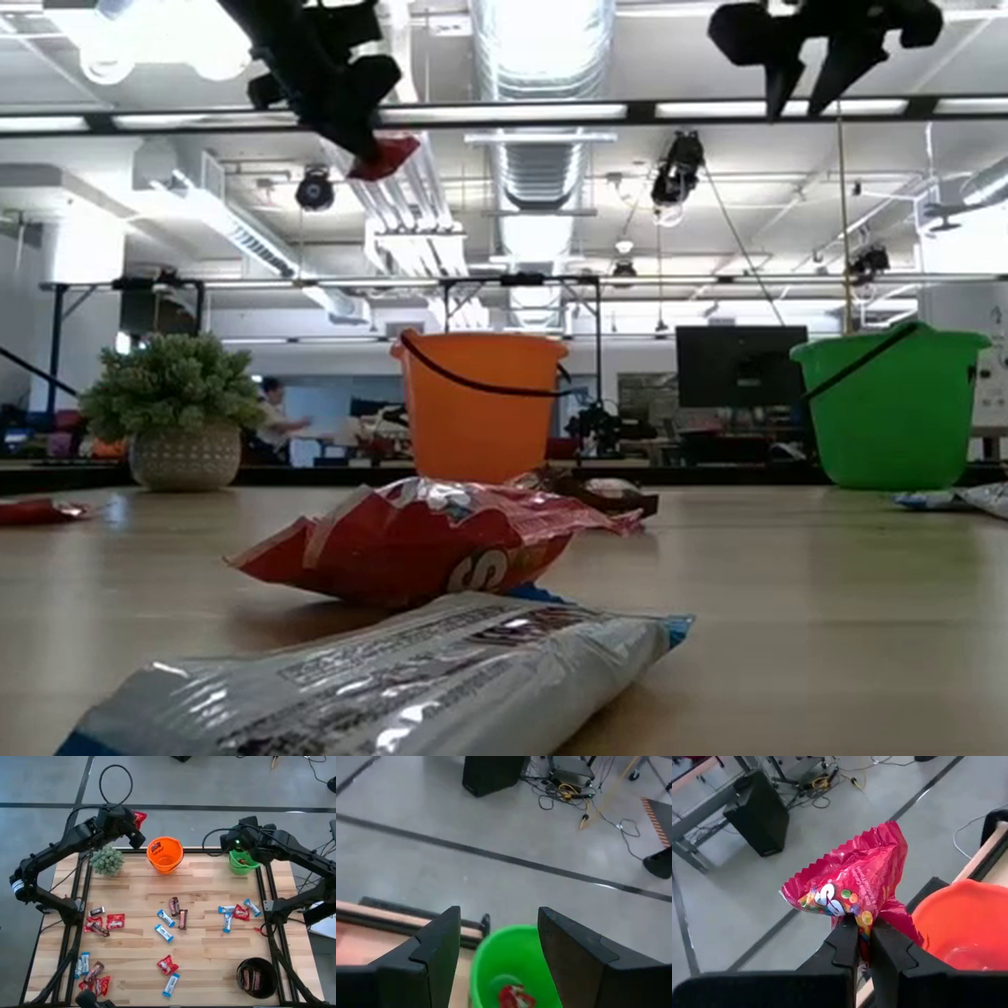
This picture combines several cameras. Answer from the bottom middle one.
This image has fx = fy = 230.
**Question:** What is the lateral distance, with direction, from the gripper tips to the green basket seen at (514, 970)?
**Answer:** Right 4.4 cm

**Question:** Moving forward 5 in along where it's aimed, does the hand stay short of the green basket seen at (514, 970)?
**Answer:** Yes

